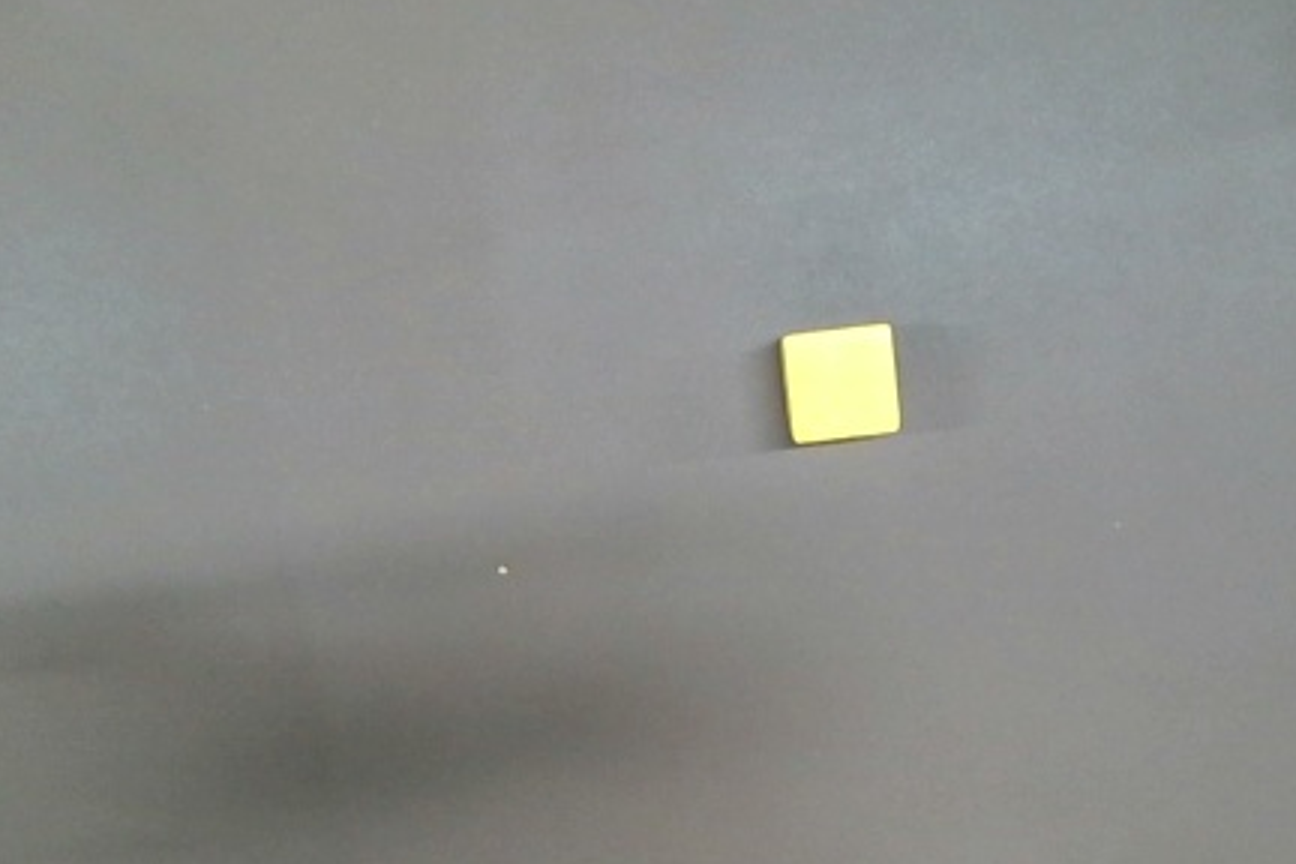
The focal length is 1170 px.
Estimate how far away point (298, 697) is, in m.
0.615
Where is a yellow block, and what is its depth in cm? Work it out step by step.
Pixel: (838, 373)
Endpoints: (787, 390), (895, 377)
Span in pixels = √((895 − 787)² + (390 − 377)²) = 109 px
True span ≈ 4.9 cm
Distance = focal length × true span ÷ span in pixels = 1170 × 4.9 ÷ 109 = 52.6 cm
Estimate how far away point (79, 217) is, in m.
0.576
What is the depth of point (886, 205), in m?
0.560
